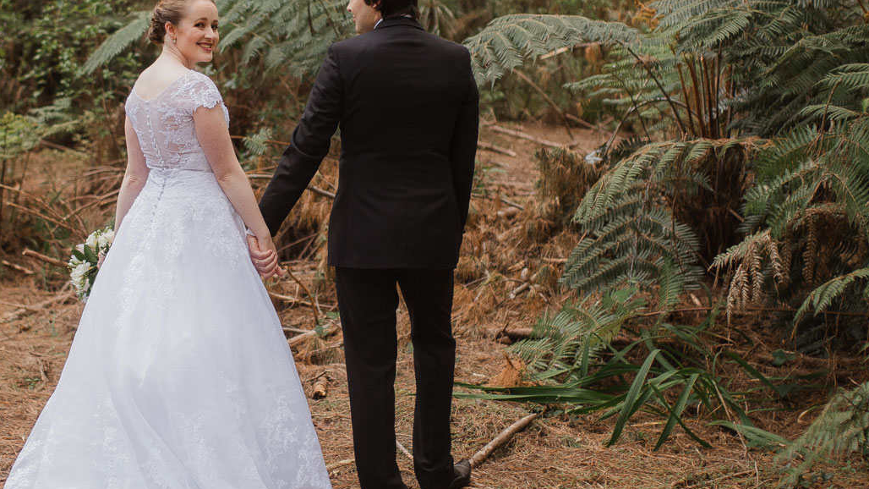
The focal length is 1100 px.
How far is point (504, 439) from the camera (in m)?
4.74
